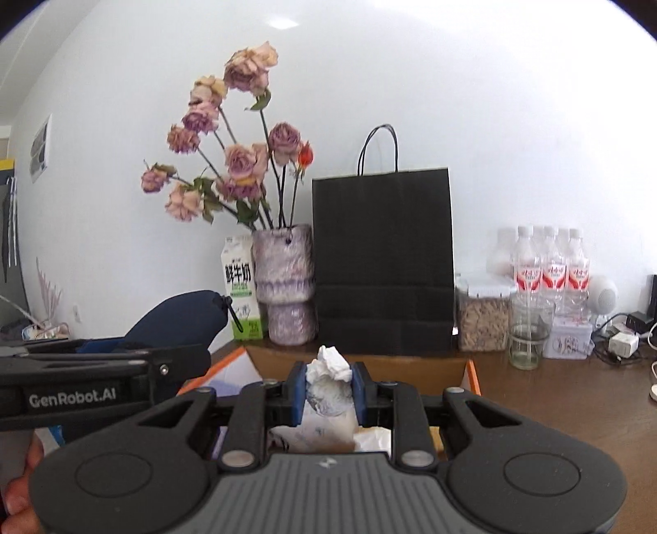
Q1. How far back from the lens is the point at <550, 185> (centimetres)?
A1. 47.2 cm

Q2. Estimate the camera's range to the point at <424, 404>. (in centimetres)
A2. 8.7 cm

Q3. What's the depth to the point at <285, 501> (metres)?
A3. 0.043 m

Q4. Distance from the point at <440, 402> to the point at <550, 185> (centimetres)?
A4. 62.5 cm

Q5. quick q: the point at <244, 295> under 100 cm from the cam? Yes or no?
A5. yes

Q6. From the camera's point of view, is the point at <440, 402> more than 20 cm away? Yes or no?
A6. no

